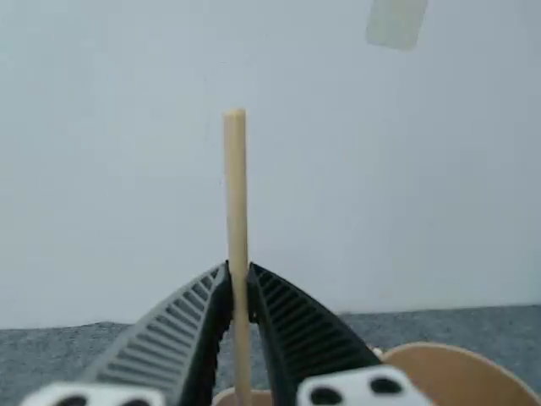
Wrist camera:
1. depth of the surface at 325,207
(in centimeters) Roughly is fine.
47 centimeters from the camera.
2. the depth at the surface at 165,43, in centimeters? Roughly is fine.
Around 36 centimeters.
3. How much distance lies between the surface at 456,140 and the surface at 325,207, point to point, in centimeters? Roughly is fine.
My estimate is 17 centimeters.
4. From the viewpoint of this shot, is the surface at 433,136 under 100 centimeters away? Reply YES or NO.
YES
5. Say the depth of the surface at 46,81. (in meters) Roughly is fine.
Around 0.36 meters.
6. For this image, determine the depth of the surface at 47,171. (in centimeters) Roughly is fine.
It's about 40 centimeters away.
